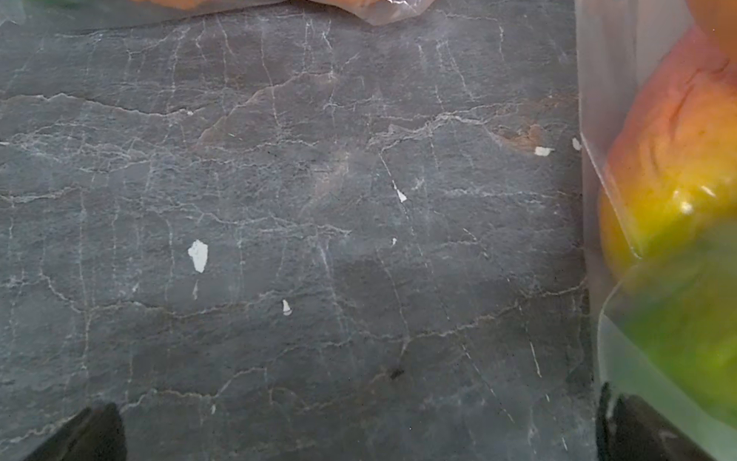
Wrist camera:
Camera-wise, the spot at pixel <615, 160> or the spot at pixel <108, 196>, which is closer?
spot at pixel <615, 160>
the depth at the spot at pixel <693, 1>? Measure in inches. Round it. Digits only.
5
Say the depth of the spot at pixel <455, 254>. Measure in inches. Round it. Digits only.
7
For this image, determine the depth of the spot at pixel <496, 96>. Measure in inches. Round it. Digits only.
8
